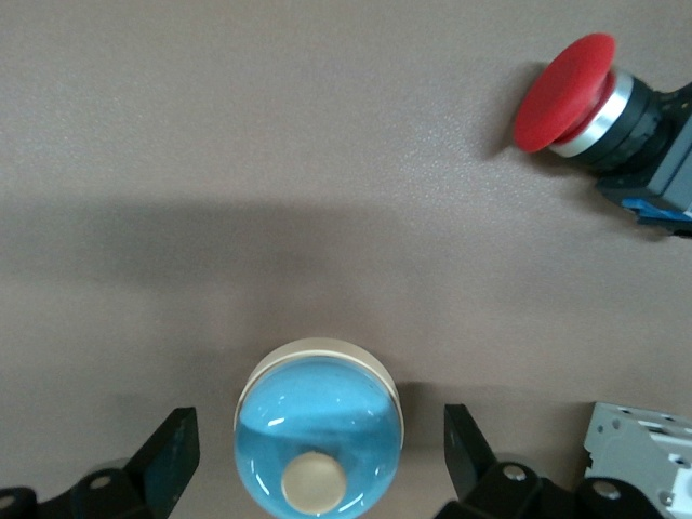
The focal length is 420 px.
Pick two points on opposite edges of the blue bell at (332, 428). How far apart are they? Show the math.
Physical size ≈ 5.8 cm
Opposite edges: (234, 428), (403, 428)
Size in pixels = 403 - 234 = 169 px
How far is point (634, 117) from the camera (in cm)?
12.3
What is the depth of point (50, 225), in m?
0.16
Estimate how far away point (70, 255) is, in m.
0.16
